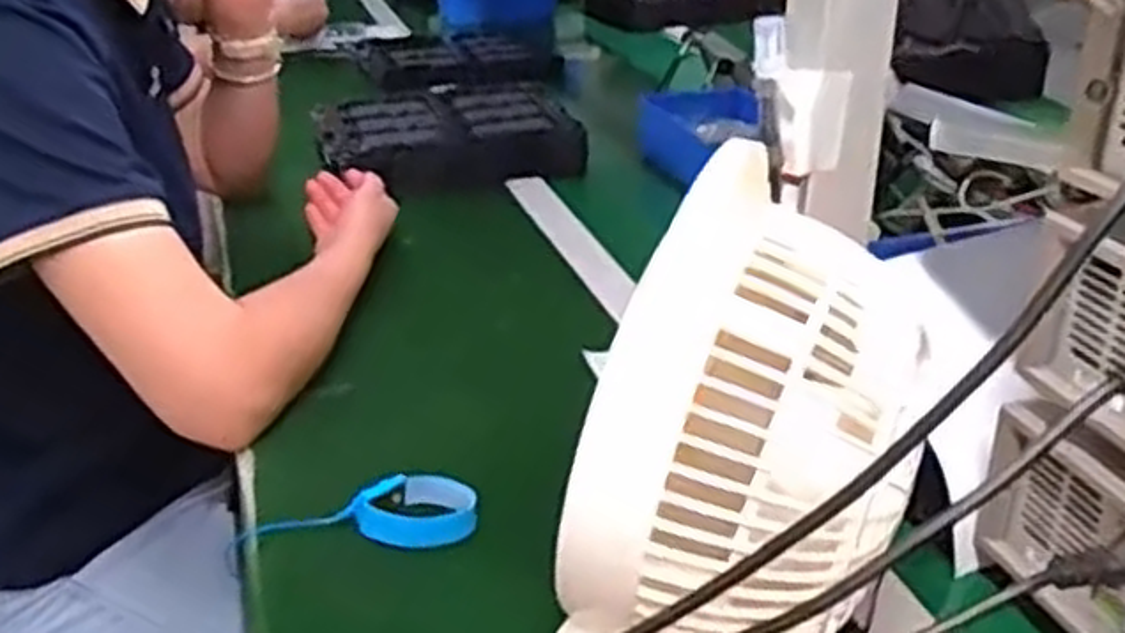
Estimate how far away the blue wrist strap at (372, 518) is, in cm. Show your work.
Endpoints: (243, 532), (474, 532)
Actual span ≈ 13.3 cm
Apparent span = 474 − 243 = 231 px
Focal length ≈ 1140 px
Distance from the camera = focal length × actual span / apparent span = 1140 × 13.3 / 231 = 65.6 cm
